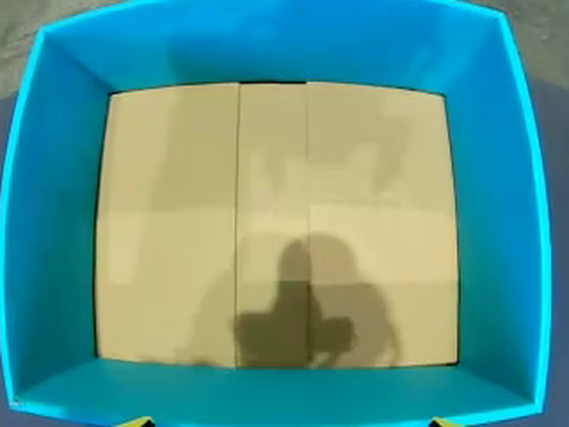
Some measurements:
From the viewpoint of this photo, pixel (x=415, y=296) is 32.6 centimetres away.
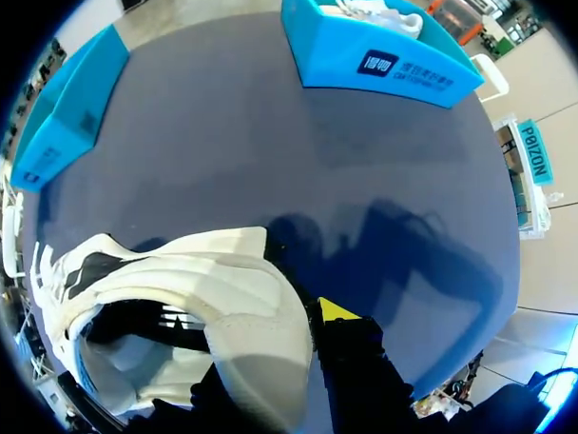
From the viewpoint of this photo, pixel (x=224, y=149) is 25.0 centimetres away.
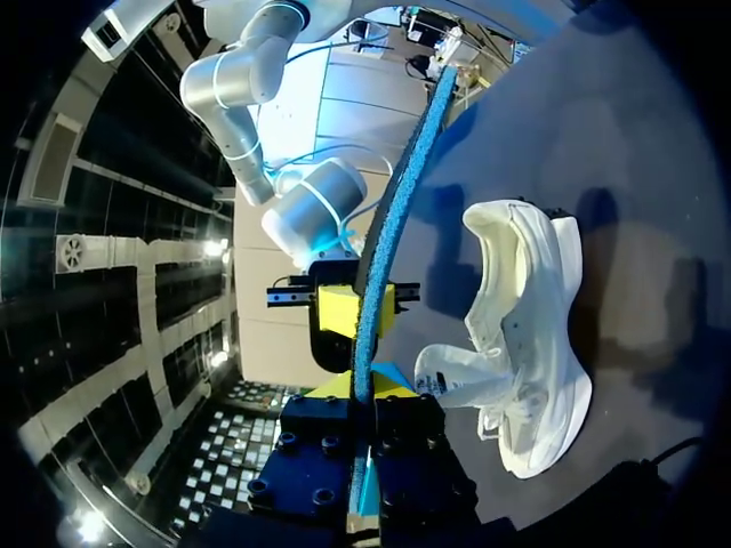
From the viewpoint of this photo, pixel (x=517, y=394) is 14.8 centimetres away.
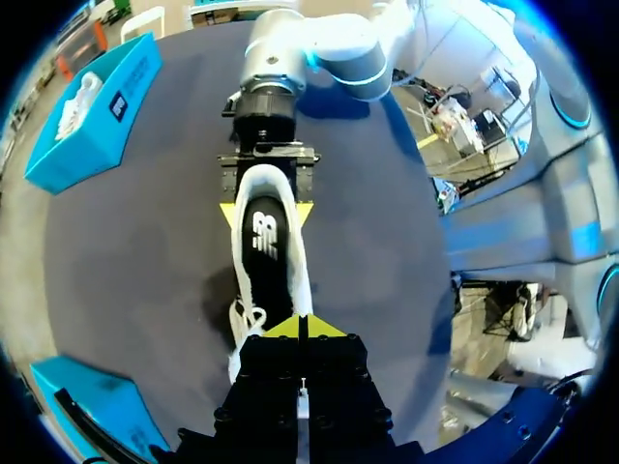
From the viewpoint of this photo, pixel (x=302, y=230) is 30.3 centimetres away.
